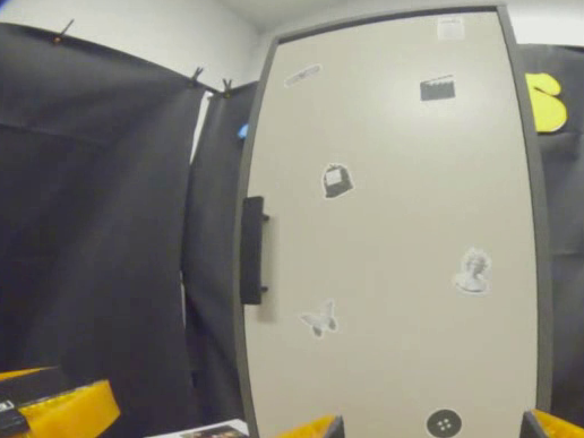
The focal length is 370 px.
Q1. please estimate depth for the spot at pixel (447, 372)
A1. 31.9 centimeters.

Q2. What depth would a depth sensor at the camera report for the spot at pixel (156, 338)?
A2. That's 109.3 centimeters.

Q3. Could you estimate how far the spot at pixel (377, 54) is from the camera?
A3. It's roughly 47.5 centimeters from the lens.

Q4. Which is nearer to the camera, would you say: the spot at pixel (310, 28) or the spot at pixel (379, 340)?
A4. The spot at pixel (379, 340), by the look of it.

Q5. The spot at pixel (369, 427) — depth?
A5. Close to 35.1 centimeters.

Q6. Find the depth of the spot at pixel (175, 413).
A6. Looks like 105.6 centimeters.

